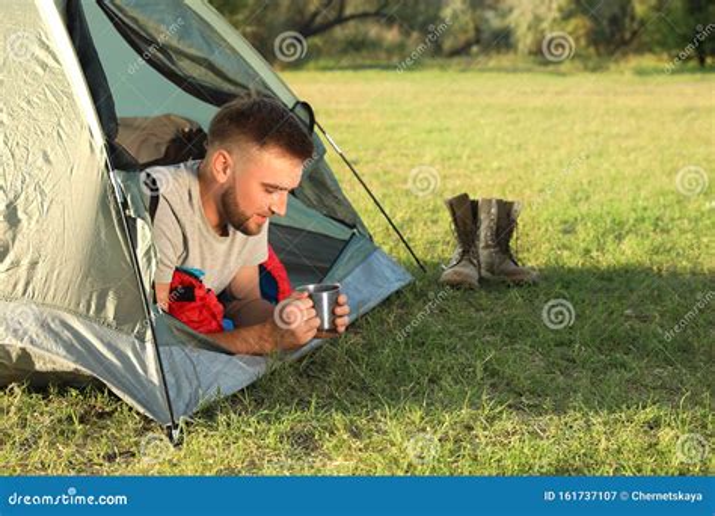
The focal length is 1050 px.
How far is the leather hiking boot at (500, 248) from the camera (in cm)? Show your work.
Endpoints: (507, 200), (507, 282)
True span ≈ 38.5 cm
Span in pixels = 282 - 200 = 82 px
Distance = focal length × true span / span in pixels = 1050 × 38.5 / 82 = 493.0 cm
